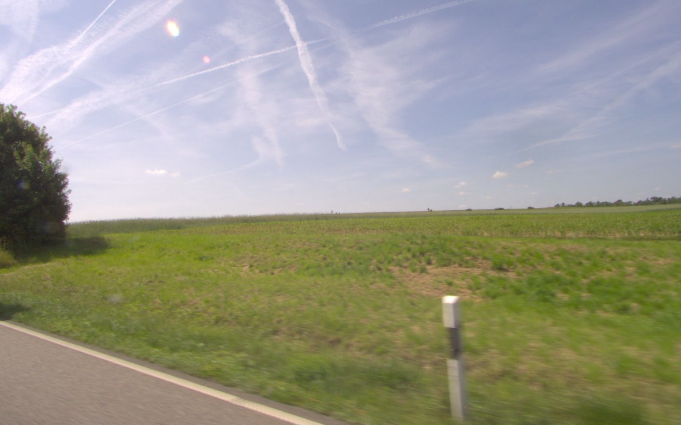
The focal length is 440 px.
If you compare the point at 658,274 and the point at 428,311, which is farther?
the point at 658,274

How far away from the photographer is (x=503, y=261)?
14635 millimetres

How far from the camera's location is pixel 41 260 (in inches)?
679

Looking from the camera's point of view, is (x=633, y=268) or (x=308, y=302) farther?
(x=633, y=268)

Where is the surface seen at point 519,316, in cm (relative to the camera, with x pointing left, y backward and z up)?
(-325, -788, -182)

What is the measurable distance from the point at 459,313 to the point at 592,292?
560cm

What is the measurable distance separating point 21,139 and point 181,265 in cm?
1251

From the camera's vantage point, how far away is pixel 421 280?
12952 mm

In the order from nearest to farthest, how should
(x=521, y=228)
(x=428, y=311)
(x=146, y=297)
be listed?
1. (x=428, y=311)
2. (x=146, y=297)
3. (x=521, y=228)

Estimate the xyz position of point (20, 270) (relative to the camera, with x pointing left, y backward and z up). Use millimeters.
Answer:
(11593, -15570, -2019)

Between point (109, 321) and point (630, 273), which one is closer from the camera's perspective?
point (109, 321)

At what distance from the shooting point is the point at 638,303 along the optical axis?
992 centimetres

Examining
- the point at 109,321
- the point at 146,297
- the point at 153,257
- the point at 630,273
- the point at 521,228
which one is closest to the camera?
the point at 109,321

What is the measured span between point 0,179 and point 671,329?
81.5ft

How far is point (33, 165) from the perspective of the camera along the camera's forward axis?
18.9m

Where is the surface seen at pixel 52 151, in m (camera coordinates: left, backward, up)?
(13.37, -20.21, 2.69)

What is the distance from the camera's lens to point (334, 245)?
1742cm

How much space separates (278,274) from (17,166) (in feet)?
49.2

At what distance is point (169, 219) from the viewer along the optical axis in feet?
150

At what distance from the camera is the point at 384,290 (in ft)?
34.4

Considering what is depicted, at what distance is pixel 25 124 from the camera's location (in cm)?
2050

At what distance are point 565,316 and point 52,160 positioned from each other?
21.4 meters

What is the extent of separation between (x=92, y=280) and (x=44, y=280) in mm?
1893
